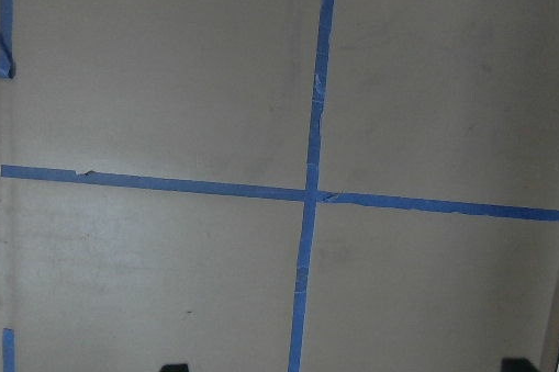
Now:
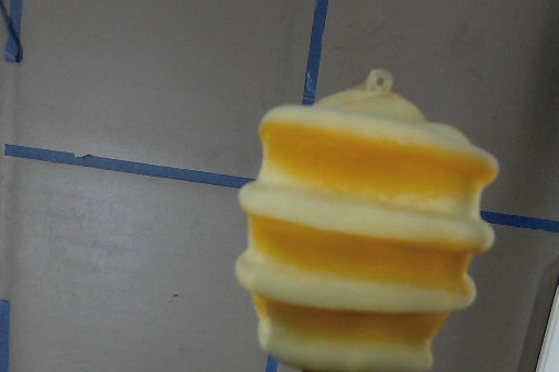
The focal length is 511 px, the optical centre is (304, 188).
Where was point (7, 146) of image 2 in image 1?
[3, 167]
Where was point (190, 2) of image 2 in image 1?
[191, 8]
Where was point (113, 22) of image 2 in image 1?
[111, 31]
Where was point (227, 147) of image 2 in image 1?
[237, 155]
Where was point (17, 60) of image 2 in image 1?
[9, 76]
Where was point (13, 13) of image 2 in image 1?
[4, 27]
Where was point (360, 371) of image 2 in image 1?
moved
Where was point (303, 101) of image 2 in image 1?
[313, 104]
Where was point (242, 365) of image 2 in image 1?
out of view
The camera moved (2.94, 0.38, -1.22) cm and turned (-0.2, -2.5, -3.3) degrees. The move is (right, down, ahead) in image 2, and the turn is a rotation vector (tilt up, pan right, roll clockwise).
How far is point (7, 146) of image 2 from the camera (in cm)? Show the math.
In image 1: (3, 167)
Lens distortion: small
Corrected for the turn = (3, 167) rotated by (0.2, 2.5, 3.3) degrees = (34, 149)
Parallax in x = 34 − 7 = 27 px
Pixels from centre = 34 − 304 = -270 px
Depth = (focal length × move right − pixels from centre × move ahead) / parallax = (511 × 2.94 − (-270) × (-1.22)) / 27 = (1502.34 − 329.4) / 27 = 1172.94 / 27 = 43.4 cm
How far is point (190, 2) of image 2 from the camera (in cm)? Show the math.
In image 1: (191, 8)
Lens distortion: small
Corrected for the turn = (191, 8) rotated by (0.2, 2.5, 3.3) degrees = (225, 2)
Parallax in x = 225 − 190 = 35 px
Pixels from centre = 225 − 304 = -79 px
Depth = (focal length × move right − pixels from centre × move ahead) / parallax = (511 × 2.94 − (-79) × (-1.22)) / 35 = (1502.34 − 96.38) / 35 = 1405.96 / 35 = 40.2 cm
